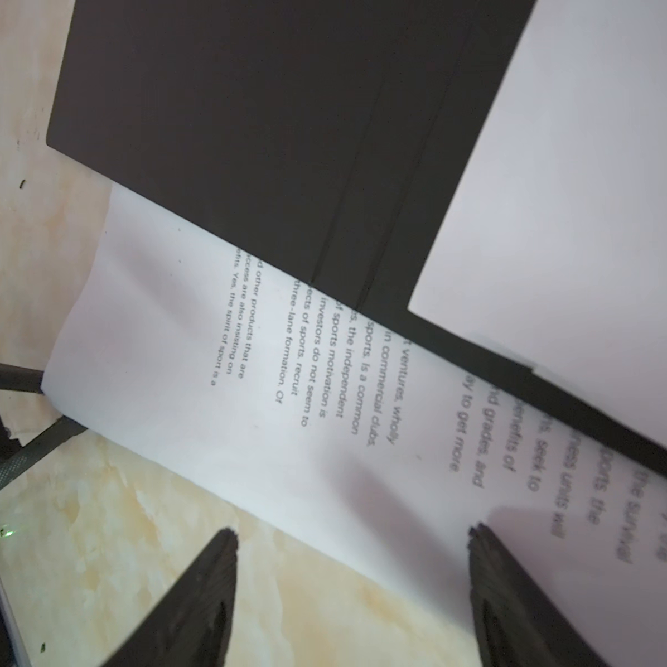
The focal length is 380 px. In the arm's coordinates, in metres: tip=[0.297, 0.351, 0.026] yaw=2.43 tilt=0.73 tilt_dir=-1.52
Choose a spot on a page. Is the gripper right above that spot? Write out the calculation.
Page: at (211, 363)
Where the gripper would land: (377, 524)
Gap right in the image: about -0.072 m
Gap up in the image: about 0.042 m
Image right, in the arm's axes = (cos(yaw), sin(yaw)) = (cos(2.43), sin(2.43)) = (-0.757, 0.653)
Image up, in the arm's axes = (-sin(yaw), cos(yaw)) = (-0.653, -0.757)
Move = gap right * image right + gap up * image up = -0.072 * (-0.757, 0.653) + 0.042 * (-0.653, -0.757) = (0.027, -0.079) m
Goal = tip + move = (0.297, 0.351) + (0.027, -0.079) = (0.324, 0.272) m
Distance to move = sqrt(0.027^2 + (-0.079)^2) = 0.083 m
Lined up (within 0.02 m)? 0.083 >= 0.02, so no
